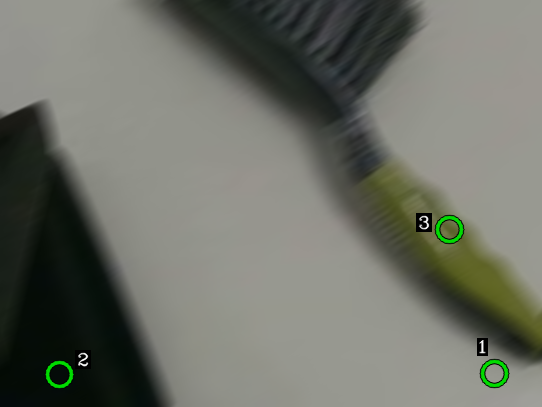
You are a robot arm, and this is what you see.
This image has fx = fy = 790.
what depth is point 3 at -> roughly 350 mm
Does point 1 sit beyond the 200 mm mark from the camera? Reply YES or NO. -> YES
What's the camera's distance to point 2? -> roughly 320 mm
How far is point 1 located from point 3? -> roughly 69 mm
